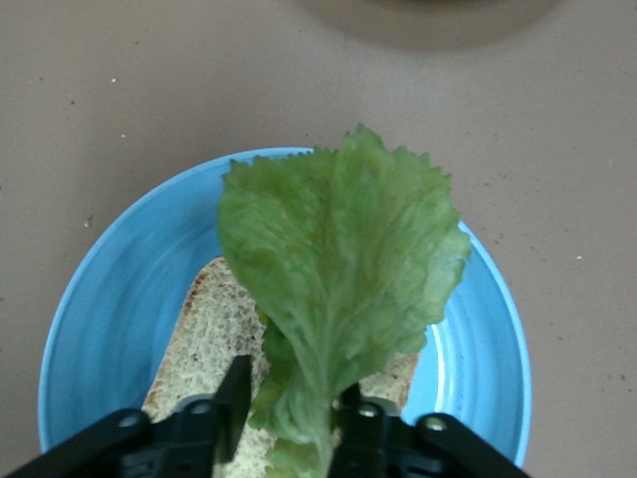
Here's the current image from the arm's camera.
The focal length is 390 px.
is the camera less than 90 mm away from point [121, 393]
nope
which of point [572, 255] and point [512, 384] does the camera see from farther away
point [572, 255]
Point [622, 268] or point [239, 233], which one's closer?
point [239, 233]
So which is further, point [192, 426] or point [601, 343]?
point [601, 343]
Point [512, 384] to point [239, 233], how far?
134 mm
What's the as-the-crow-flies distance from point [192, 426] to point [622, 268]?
210 mm
